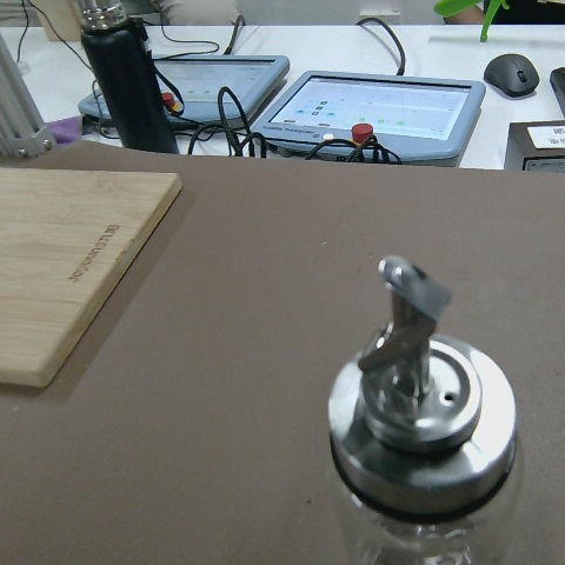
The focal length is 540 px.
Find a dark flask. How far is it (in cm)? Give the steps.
Location: (114, 38)
Opposite edges: (99, 84), (154, 69)
Size in pixels = sqrt((154 - 99)**2 + (84 - 69)**2) = 57 px
True size ~ 6.6 cm
Distance from the camera = focal length * true size / size in pixels = 540 * 6.6 / 57 = 62.5 cm
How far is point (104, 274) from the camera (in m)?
0.455
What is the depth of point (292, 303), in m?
0.432
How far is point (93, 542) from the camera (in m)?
0.320
